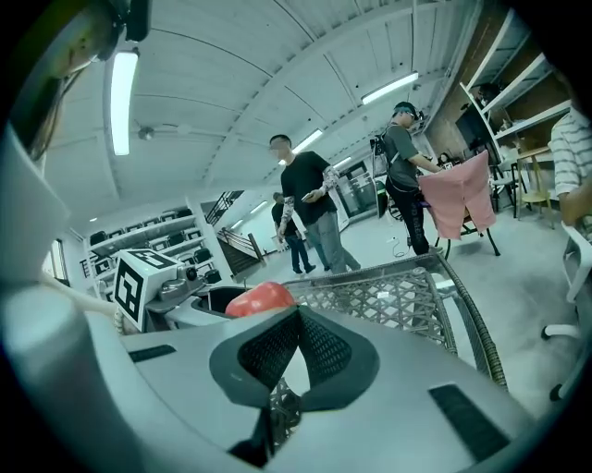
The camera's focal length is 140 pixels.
Straight-line distance, the spot at column 319, row 115 to the apple @ column 259, row 298 in metres?
~3.56 m
How far is the spot at column 336, row 177 from me, looking through this camera in metres?
~1.14 m
What's the straight distance from the spot at column 244, row 244 over to the spot at column 376, row 314 in metres?
~5.71 m
In terms of distance to the camera, which is greater: the apple @ column 259, row 298 or the spot at column 376, row 314?
The spot at column 376, row 314
How far from the camera would you say the spot at column 244, row 244 is in metres?
~5.45 m
